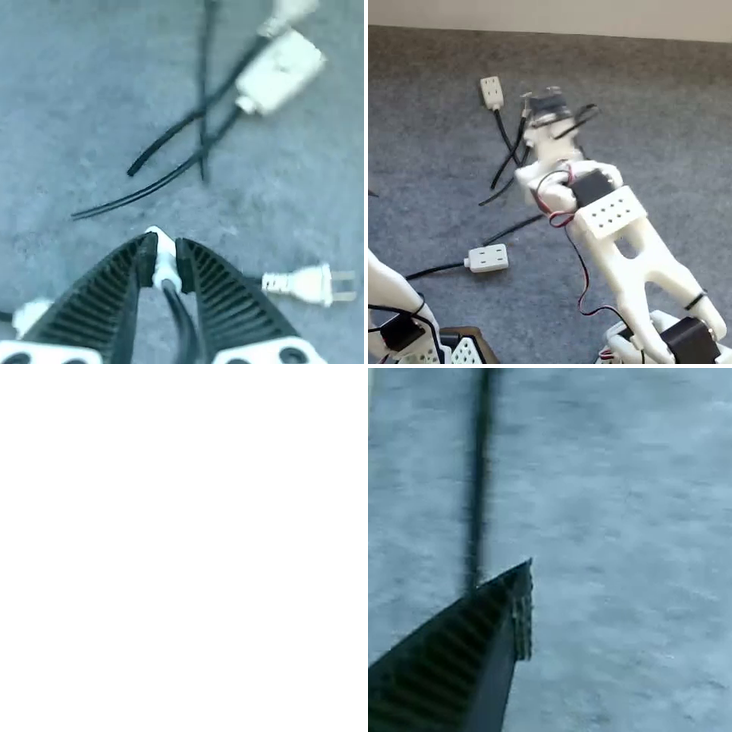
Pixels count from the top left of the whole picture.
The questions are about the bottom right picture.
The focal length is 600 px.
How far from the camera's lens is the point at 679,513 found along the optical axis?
0.156 m

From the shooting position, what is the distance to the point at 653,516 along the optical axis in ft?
0.515

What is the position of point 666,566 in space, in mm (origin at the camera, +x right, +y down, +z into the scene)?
(32, 5, 165)

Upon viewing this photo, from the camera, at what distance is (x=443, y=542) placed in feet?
0.531

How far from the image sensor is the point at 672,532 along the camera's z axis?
0.159m

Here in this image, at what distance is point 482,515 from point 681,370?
62 mm

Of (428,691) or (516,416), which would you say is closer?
(428,691)

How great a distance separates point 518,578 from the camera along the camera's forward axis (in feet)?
0.416

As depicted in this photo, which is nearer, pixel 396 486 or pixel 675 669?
pixel 396 486

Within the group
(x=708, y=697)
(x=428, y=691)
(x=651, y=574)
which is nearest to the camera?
(x=428, y=691)

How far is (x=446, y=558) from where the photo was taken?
0.164m

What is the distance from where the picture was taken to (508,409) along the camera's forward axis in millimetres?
143

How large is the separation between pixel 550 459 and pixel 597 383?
22 mm

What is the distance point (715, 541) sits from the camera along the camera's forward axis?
0.527 ft

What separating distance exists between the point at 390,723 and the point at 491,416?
7.9cm

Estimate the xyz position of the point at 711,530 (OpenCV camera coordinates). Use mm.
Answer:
(43, -5, 159)

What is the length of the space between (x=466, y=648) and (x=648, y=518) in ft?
0.227

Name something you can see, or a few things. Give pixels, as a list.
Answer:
- cord (484, 394)
